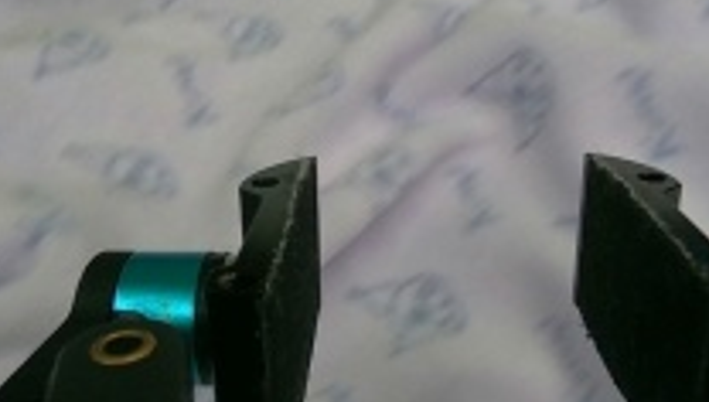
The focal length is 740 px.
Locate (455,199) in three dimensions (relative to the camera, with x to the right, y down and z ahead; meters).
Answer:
(0.028, -0.001, 0.206)

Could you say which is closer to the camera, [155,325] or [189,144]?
[155,325]

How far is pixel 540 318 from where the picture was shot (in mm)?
183

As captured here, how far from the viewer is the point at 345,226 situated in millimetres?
205

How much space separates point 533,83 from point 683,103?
0.044 m

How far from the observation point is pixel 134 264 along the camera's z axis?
8.5 cm

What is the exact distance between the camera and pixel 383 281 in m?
0.194

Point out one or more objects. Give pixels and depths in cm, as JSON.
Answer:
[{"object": "rumpled cloth", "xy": [444, 277], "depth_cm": 19.3}]

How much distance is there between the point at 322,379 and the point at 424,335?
0.027 m

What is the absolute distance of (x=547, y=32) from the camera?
0.775 feet

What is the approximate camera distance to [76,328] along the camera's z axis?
7.9 cm

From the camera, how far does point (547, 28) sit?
0.238 meters

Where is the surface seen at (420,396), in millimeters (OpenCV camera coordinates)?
(16, 46, 176)

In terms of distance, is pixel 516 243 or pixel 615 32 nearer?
pixel 516 243

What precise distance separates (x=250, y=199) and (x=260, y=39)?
6.35 inches

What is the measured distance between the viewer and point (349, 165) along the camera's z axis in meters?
0.217

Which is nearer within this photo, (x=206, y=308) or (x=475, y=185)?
(x=206, y=308)

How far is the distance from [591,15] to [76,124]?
6.74 inches
